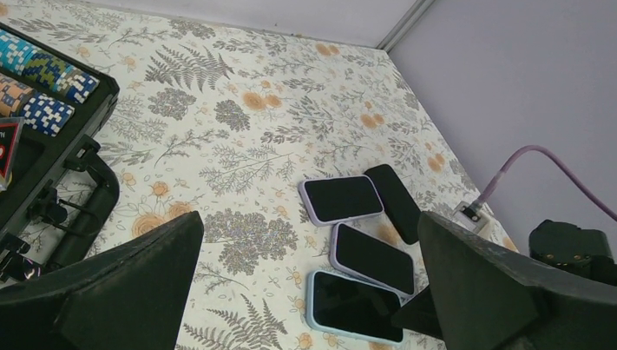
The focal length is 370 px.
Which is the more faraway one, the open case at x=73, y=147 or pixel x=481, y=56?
Pixel x=481, y=56 is farther.
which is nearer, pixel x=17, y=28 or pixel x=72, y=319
I'd say pixel x=72, y=319.
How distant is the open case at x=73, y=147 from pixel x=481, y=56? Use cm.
My estimate is 83.1 cm.
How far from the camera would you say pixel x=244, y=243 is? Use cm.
I'd say 47.0 cm.
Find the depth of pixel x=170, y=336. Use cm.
Around 11.9 cm.
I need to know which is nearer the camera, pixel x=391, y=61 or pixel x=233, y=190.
Pixel x=233, y=190.
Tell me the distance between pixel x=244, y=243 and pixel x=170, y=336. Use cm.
About 35.5 cm.
